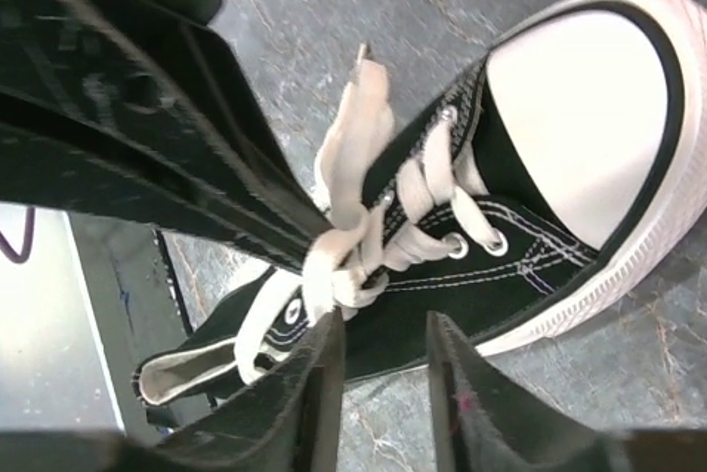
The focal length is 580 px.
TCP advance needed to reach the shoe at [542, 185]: 0.038 m
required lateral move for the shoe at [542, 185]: right
